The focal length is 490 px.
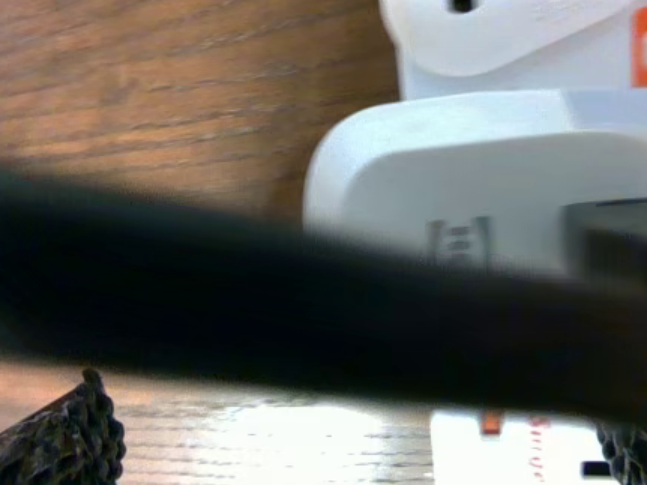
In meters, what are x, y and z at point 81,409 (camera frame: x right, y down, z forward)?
(-0.043, 0.030, 0.089)

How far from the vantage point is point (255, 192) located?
0.451 feet

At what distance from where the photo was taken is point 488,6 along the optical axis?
88mm

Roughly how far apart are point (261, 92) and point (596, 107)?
0.292 feet

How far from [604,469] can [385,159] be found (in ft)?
0.216

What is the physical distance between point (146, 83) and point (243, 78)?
29 mm

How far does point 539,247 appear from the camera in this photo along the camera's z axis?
0.066 meters

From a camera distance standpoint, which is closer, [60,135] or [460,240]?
[460,240]

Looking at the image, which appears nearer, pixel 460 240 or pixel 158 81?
pixel 460 240

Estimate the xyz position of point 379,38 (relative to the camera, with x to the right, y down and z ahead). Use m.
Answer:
(0.014, -0.052, 0.122)

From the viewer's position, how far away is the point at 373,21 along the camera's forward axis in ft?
0.400

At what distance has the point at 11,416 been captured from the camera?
0.173m

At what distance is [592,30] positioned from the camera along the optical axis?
0.085m

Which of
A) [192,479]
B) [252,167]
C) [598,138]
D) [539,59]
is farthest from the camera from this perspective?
[192,479]

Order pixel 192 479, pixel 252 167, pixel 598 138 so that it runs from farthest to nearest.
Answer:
1. pixel 192 479
2. pixel 252 167
3. pixel 598 138

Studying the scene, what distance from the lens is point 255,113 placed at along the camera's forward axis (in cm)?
13.3

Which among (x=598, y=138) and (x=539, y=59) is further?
(x=539, y=59)

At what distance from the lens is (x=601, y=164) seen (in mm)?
62

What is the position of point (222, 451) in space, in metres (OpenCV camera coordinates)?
(-0.032, 0.066, 0.157)

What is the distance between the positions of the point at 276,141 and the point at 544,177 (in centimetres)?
8.3

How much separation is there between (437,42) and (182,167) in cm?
8.1

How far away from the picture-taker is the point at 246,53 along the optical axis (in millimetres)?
131

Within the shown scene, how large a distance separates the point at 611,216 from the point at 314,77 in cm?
9.0
